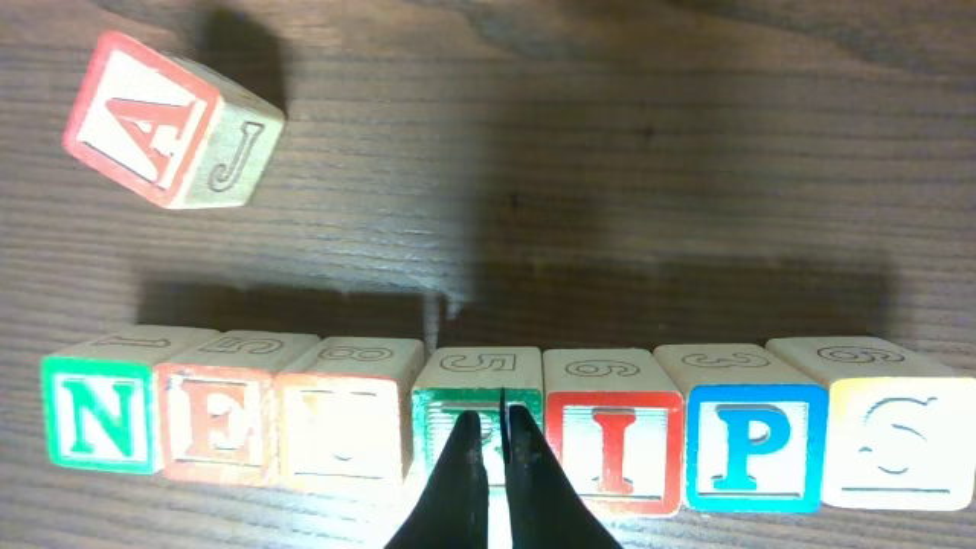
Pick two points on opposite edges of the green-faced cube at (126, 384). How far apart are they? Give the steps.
Actual size ≈ 4.0 cm
Edges: (122, 471), (130, 326)
Size in the image = sqrt((130 - 122)^2 + (471 - 326)^2) = 145 px
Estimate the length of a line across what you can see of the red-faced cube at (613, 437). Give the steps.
Actual size ≈ 3.9 cm
Edges: (613, 349), (613, 511)
Size in the image = 511 - 349 = 162 px
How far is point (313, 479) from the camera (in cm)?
11.8
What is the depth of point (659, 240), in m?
0.13
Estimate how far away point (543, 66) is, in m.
0.13
